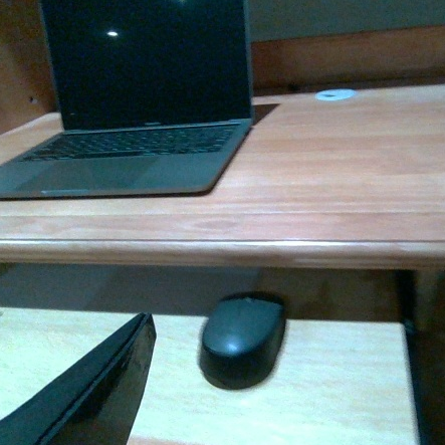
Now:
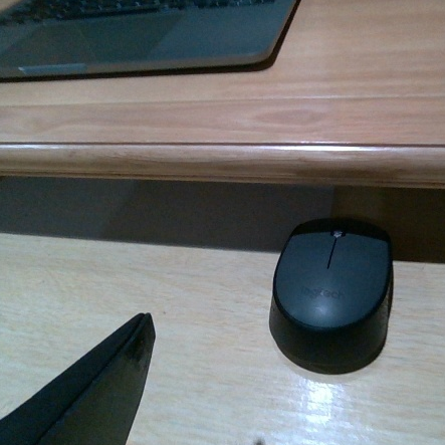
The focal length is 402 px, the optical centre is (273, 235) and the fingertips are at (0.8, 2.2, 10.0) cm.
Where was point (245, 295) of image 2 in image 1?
[184, 344]
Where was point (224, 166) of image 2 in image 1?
[173, 254]
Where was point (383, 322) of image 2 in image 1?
[271, 354]
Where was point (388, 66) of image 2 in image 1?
[282, 194]
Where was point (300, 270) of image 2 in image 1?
[220, 321]
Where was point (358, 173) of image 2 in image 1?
[252, 258]
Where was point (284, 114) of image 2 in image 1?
[213, 222]
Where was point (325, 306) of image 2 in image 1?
[233, 341]
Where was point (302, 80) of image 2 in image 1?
[228, 202]
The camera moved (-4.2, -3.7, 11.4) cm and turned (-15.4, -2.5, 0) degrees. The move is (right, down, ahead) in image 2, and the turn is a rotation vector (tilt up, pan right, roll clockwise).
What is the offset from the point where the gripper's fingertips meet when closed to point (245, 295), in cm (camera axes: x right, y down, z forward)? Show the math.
Same point in image 1: (184, 344)
Lens distortion: small
Corrected for the turn = (184, 344) rotated by (15.4, 2.5, 0) degrees = (205, 233)
Shift in y = 233 - 295 = -62 px
Pixels from centre = 233 - 235 = -2 px
Depth = (focal length × move down - pixels from centre × move ahead) / shift = (402 × (-3.7) - (-2) × 11.4) / (-62) = (-1487.4 - (-22.8)) / (-62) = -1464.6 / (-62) = 23.6 cm
Right of the camera = (x - centre x) × depth / focal length = (245 - 273) × 23.6 / 402 = -1.6 cm
Down from the camera = (y - centre y) × depth / focal length = (295 - 235) × 23.6 / 402 = 3.5 cm
Offset = (right, down, depth) - fingertips = (-1.6, 3.5, 23.6) - (0.8, 2.2, 10.0) = (-2.4, 1.3, 13.6) cm
Between the fingers? no
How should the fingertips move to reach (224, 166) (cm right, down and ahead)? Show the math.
Same point in image 1: (173, 254)
Lens distortion: small
Corrected for the turn = (173, 254) rotated by (15.4, 2.5, 0) degrees = (189, 145)
Shift in x = 189 - 224 = -35 px
Pixels from centre = 189 - 273 = -84 px
Depth = (focal length × move right - pixels from centre × move ahead) / shift = (402 × (-4.2) - (-84) × 11.4) / (-35) = (-1688.4 - (-957.6)) / (-35) = -730.8 / (-35) = 20.9 cm
Right of the camera = (x - centre x) × depth / focal length = (224 - 273) × 20.9 / 402 = -2.5 cm
Down from the camera = (y - centre y) × depth / focal length = (166 - 235) × 20.9 / 402 = -3.6 cm
Offset = (right, down, depth) - fingertips = (-2.5, -3.6, 20.9) - (0.8, 2.2, 10.0) = (-3.3, -5.8, 10.9) cm
Between the fingers? no
